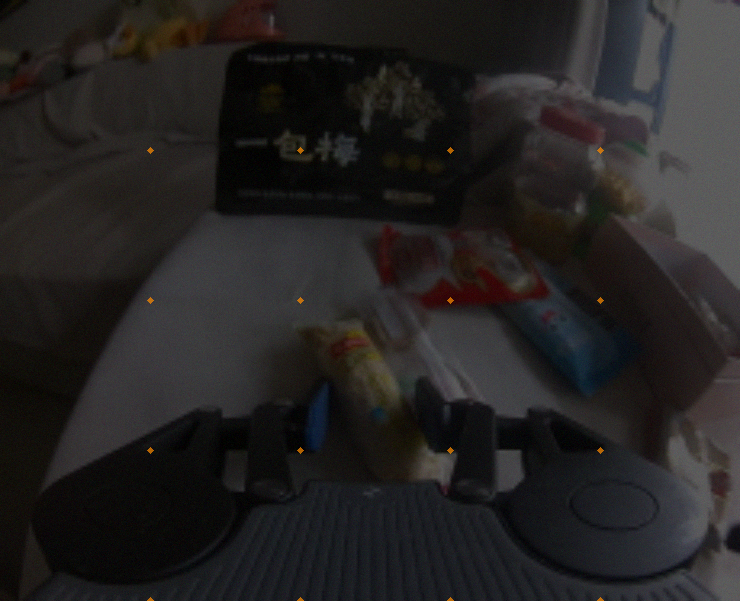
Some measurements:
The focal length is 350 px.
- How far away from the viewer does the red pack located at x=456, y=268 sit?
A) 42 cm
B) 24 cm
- B
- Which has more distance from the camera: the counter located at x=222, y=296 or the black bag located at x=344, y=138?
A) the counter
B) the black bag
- B
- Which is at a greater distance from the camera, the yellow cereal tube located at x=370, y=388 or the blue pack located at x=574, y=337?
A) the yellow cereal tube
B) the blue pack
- B
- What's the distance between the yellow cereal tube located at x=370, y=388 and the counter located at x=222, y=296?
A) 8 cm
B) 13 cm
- B
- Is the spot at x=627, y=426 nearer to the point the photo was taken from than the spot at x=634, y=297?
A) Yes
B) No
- A
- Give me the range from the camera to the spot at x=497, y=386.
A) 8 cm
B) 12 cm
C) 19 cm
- C
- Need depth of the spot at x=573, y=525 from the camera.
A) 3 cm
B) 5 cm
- B
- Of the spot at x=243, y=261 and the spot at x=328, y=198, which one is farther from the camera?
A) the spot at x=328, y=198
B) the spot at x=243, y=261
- A
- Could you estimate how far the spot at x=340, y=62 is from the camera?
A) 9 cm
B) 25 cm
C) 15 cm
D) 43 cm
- B
